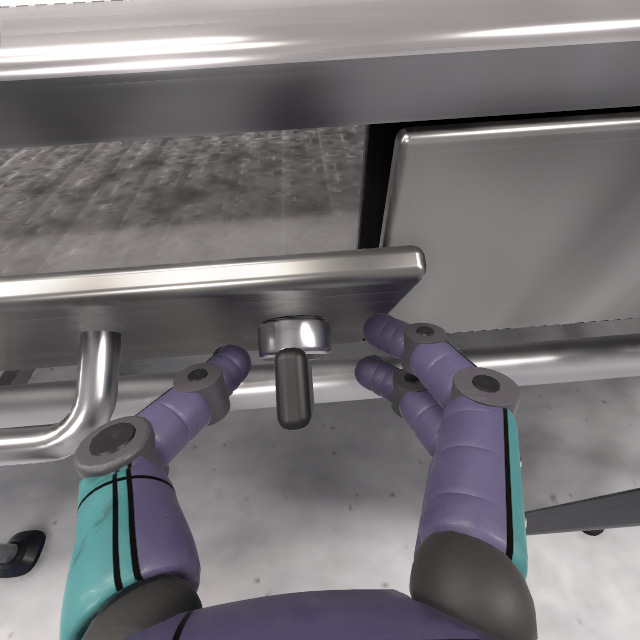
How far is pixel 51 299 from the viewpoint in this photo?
0.06 m

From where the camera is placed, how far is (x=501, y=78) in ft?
0.26

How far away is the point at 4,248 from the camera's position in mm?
187

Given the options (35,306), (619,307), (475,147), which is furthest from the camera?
(619,307)

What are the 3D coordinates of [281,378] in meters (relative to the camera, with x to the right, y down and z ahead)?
(-0.009, 0.013, 0.068)

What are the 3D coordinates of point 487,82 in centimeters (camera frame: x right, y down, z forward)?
(4.4, -6.3, 7.8)

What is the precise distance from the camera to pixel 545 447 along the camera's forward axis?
2.827ft

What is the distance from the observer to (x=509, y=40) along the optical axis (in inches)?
2.87

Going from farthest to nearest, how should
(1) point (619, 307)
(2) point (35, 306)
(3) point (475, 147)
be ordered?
(1) point (619, 307) → (3) point (475, 147) → (2) point (35, 306)

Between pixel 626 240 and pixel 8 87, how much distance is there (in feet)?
0.67

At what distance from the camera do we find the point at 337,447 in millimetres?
881

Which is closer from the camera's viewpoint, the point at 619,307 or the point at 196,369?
the point at 196,369

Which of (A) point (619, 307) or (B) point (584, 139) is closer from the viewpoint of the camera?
(B) point (584, 139)

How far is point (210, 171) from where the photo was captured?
0.24 m

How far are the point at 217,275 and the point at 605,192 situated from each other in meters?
0.13

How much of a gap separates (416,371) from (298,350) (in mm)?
29

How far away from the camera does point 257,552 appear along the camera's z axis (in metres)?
0.74

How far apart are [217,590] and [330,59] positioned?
96.5 cm

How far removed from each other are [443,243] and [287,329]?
7.2 centimetres

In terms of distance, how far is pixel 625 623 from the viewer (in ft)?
2.10

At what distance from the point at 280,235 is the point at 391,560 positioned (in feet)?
2.79

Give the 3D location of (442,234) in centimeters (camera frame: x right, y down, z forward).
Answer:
(4.5, -3.2, 11.0)

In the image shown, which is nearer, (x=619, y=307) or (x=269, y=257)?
(x=269, y=257)
